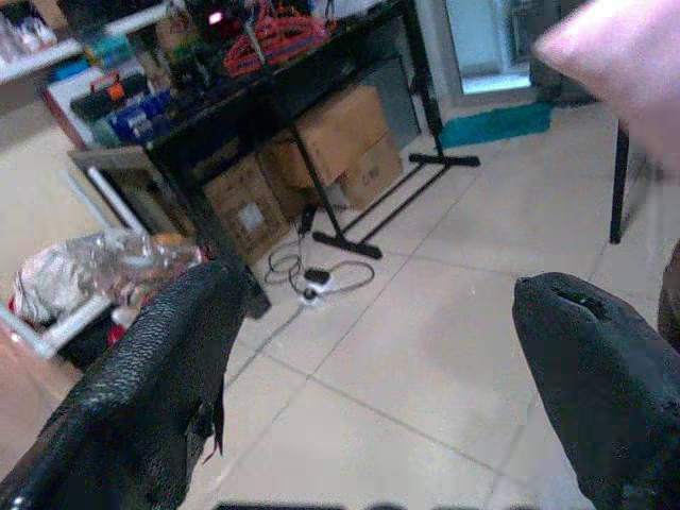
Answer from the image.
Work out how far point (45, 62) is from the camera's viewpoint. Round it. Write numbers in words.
one hundred thirty-eight centimetres

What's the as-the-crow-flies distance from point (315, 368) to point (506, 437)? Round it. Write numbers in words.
fifty-four centimetres

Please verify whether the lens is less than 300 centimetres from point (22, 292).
yes

